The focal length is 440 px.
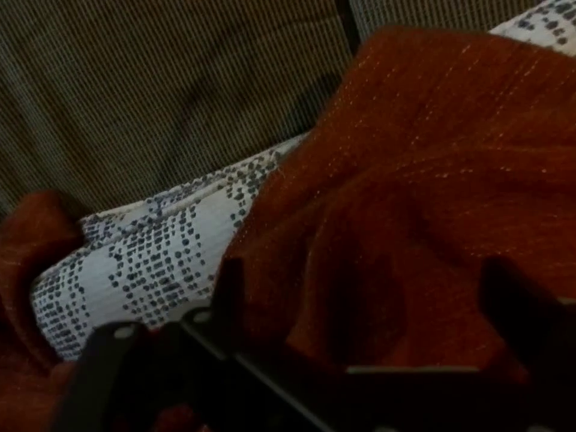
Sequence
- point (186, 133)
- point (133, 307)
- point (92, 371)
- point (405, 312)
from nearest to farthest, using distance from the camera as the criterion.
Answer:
point (92, 371)
point (405, 312)
point (133, 307)
point (186, 133)

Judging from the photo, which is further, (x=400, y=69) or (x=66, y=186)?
(x=66, y=186)

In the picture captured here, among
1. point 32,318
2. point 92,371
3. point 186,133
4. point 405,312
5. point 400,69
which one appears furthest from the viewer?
point 186,133

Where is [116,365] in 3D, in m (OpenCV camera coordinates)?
(-0.037, 0.032, 0.094)

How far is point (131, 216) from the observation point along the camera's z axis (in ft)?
1.427

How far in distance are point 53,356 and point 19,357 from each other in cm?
7.0

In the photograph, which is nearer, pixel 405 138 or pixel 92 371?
pixel 92 371

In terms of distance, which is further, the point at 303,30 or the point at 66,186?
the point at 66,186

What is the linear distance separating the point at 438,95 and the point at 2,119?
438 mm

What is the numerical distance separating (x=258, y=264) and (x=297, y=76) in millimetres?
240

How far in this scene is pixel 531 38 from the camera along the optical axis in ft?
0.944

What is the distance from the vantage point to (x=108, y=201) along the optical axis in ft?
1.631

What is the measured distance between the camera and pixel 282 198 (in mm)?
299

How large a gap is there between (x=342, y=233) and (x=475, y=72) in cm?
14.0

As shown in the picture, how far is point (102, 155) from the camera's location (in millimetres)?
476

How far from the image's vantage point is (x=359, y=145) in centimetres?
29.2

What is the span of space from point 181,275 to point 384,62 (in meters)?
0.214

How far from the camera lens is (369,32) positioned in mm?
405

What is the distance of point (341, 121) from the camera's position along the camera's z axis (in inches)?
11.95

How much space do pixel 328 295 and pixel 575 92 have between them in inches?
7.42

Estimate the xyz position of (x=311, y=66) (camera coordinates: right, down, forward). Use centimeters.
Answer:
(2.3, -14.7, 43.5)

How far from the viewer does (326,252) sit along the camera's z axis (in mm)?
232

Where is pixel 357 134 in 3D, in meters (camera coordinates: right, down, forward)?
(0.046, -0.055, 0.295)
